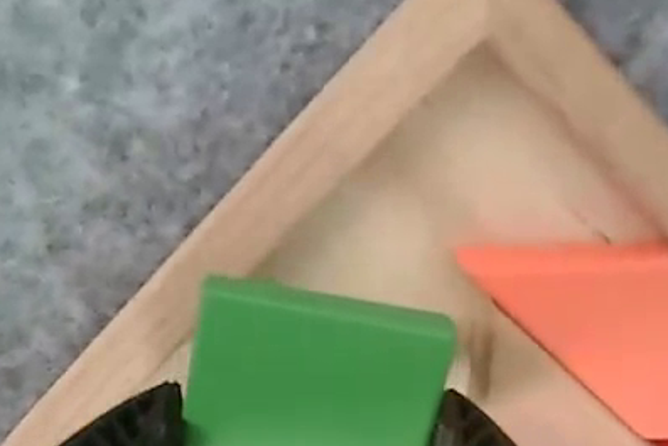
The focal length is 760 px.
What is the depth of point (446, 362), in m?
0.108
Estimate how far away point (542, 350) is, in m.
0.129
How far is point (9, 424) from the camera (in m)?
0.146
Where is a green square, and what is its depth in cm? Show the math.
Pixel: (314, 392)
Endpoints: (187, 389), (432, 430)
Apparent size = sqrt((432 - 187)^2 + (430 - 389)^2) = 248 px
True size: about 3.6 cm
Depth = focal length * true size / apparent size = 760 * 3.6 / 248 = 11.0 cm
